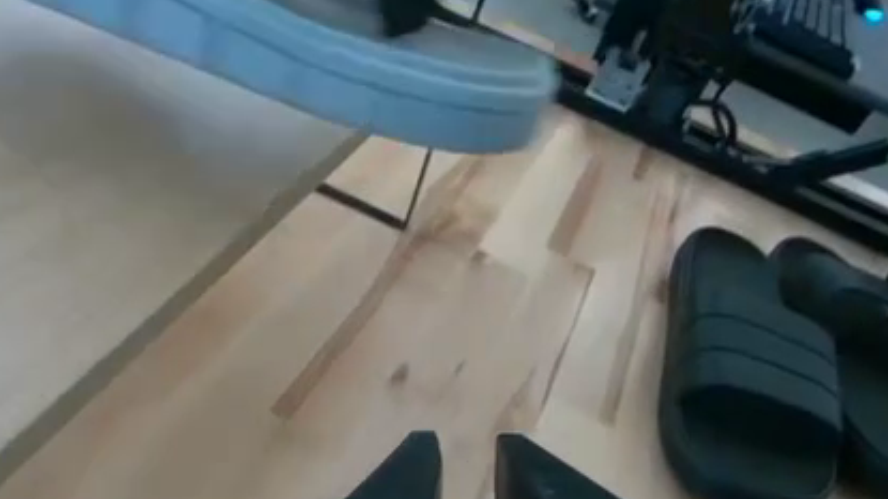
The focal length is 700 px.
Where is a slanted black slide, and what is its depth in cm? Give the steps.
Location: (749, 412)
Opposite edges: (664, 365), (835, 381)
Span in pixels = √((835 − 664)² + (381 − 365)²) = 172 px
Physical span ≈ 11.1 cm
Depth = focal length × physical span ÷ span in pixels = 700 × 11.1 ÷ 172 = 45.2 cm
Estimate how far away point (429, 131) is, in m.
0.23
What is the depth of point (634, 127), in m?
0.70
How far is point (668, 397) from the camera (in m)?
0.42
